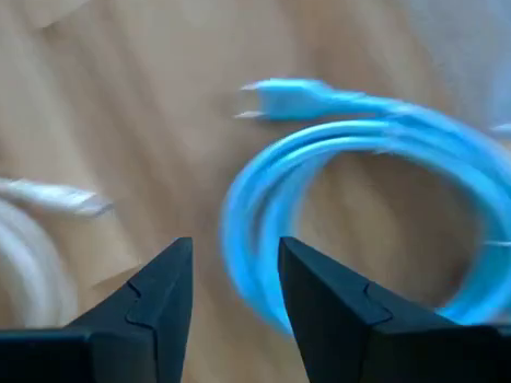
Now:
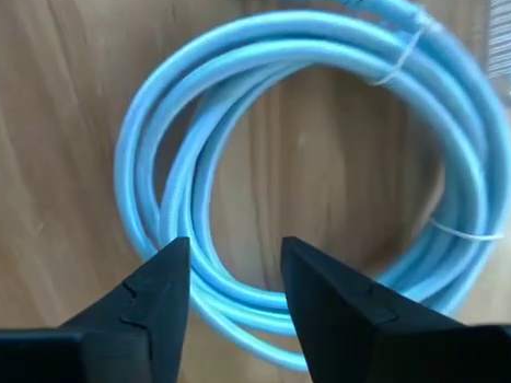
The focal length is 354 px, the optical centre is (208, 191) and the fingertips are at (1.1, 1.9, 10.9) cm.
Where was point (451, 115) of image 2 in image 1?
[452, 157]
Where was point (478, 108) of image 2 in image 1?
[471, 148]
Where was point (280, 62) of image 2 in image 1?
[315, 157]
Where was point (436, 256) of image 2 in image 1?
[495, 270]
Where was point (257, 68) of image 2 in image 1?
[302, 163]
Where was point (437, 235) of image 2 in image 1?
[488, 252]
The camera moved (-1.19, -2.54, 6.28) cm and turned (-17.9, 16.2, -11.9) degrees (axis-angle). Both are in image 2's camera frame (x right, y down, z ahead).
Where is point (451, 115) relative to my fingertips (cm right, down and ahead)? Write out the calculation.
Match in image 1: (452, 157)
Lens distortion: small
Corrected for the turn = (452, 157) rotated by (17.9, -16.2, 11.9) degrees = (347, 91)
Parallax in x = 347 - 451 = -104 px
Pixels from centre = 347 - 208 = 139 px
Depth = (focal length * move right - pixels from centre * move ahead) / parallax = (354 * (-1.19) - 139 * 6.28) / (-104) = (-421.26 - 872.92) / (-104) = -1294.18 / (-104) = 12.4 cm
Right of the camera = (x - centre x) * depth / focal length = (451 - 208) * 12.4 / 354 = 8.5 cm
Down from the camera = (y - centre y) * depth / focal length = (115 - 191) * 12.4 / 354 = -2.7 cm
Offset = (right, down, depth) - fingertips = (8.5, -2.7, 12.4) - (1.1, 1.9, 10.9) = (7.4, -4.6, 1.5) cm
Between the fingers? no
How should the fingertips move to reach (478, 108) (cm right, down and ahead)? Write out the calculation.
Match in image 1: (471, 148)
Lens distortion: small
Corrected for the turn = (471, 148) rotated by (17.9, -16.2, 11.9) degrees = (364, 86)
Parallax in x = 364 - 478 = -114 px
Pixels from centre = 364 - 208 = 156 px
Depth = (focal length * move right - pixels from centre * move ahead) / parallax = (354 * (-1.19) - 156 * 6.28) / (-114) = (-421.26 - 979.68) / (-114) = -1400.94 / (-114) = 12.3 cm
Right of the camera = (x - centre x) * depth / focal length = (478 - 208) * 12.3 / 354 = 9.4 cm
Down from the camera = (y - centre y) * depth / focal length = (108 - 191) * 12.3 / 354 = -2.9 cm
Offset = (right, down, depth) - fingertips = (9.4, -2.9, 12.3) - (1.1, 1.9, 10.9) = (8.3, -4.8, 1.4) cm
Between the fingers? no
